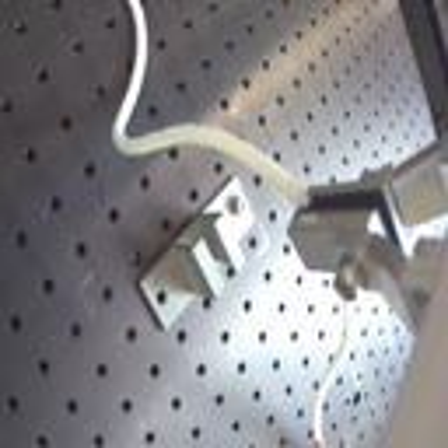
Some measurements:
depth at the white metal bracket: 21.3cm
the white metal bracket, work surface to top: 2.8cm
